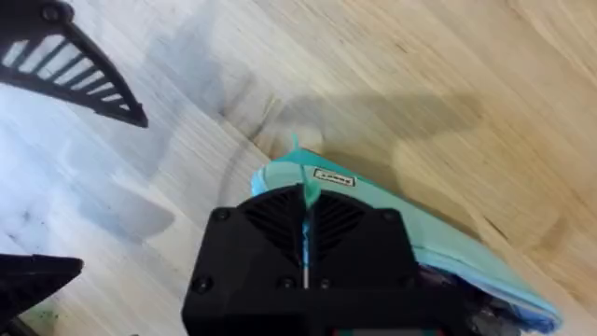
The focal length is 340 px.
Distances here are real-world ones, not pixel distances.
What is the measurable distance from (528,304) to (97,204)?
35.7 cm

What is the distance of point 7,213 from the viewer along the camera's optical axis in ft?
1.069

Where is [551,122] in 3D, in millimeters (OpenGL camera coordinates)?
(208, 33, -285)

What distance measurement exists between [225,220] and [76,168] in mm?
255

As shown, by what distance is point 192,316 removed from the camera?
0.100 m

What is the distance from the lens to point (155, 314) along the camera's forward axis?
0.327 meters

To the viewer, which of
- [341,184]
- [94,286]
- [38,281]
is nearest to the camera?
[38,281]

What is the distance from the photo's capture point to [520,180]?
11.47 inches

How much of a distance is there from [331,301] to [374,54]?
0.791 ft

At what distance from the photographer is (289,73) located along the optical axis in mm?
296

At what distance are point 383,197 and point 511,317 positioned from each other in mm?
135

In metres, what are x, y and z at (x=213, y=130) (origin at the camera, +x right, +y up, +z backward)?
(-0.080, 0.029, -0.305)

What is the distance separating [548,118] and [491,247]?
0.392ft

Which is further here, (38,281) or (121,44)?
(121,44)

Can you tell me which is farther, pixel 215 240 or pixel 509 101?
pixel 509 101

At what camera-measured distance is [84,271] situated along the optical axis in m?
0.327

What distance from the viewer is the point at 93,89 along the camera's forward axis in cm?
16.4

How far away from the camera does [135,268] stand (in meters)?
0.323

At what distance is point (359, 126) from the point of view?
296mm

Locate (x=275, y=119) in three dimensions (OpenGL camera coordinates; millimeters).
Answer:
(-24, 38, -300)

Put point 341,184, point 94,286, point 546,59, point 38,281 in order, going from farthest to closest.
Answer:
point 94,286, point 546,59, point 341,184, point 38,281

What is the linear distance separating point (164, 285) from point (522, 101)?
0.358 metres

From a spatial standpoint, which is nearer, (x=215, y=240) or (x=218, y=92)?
(x=215, y=240)
